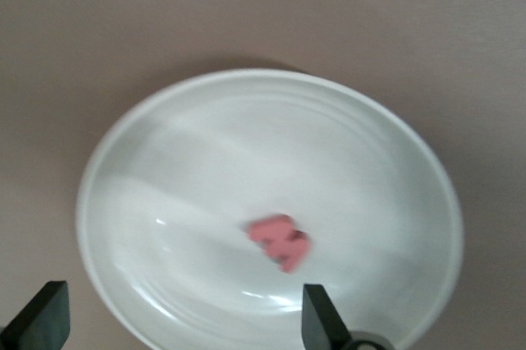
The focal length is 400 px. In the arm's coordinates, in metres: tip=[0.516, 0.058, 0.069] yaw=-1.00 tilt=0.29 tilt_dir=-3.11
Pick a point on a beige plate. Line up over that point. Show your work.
Beige plate: at (192, 166)
Spot straight below the gripper: (212, 210)
Error right in the image ≈ -0.011 m
Error up in the image ≈ 0.027 m
Image right, in the arm's axes = (cos(yaw), sin(yaw)) = (cos(-1.00), sin(-1.00)) = (0.540, -0.841)
Image up, in the arm's axes = (-sin(yaw), cos(yaw)) = (0.841, 0.540)
Move = error right · image right + error up · image up = -0.011 · (0.540, -0.841) + 0.027 · (0.841, 0.540) = (0.017, 0.024) m
Goal = tip + move = (0.516, 0.058) + (0.017, 0.024) = (0.533, 0.082) m
Length of the move = √(0.017² + 0.024²) = 0.029 m
Already lined up (within 0.02 m)? 0.029 ≥ 0.02, so no
